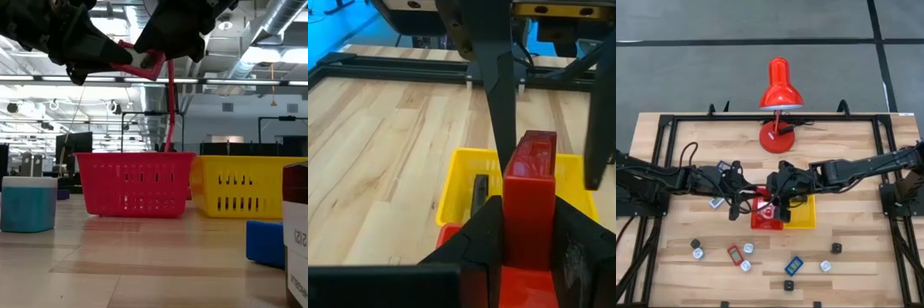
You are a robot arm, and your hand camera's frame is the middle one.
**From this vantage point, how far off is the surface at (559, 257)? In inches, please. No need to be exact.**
around 3 in

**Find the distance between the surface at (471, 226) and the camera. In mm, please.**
around 76 mm

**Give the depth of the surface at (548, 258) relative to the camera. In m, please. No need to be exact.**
around 0.08 m

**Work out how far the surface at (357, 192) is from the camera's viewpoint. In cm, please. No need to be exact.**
around 37 cm

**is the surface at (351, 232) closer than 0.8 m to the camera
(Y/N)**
Y

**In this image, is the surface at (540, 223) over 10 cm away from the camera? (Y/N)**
N

